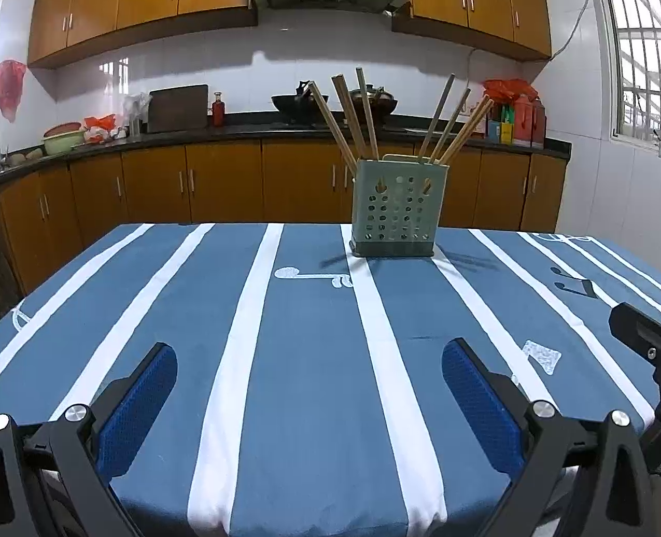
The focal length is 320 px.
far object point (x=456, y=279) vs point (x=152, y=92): point (x=152, y=92)
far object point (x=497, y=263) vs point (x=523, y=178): point (x=523, y=178)
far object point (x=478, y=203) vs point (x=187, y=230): point (x=478, y=203)
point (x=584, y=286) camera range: 41 cm
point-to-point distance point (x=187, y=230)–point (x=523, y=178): 190 cm
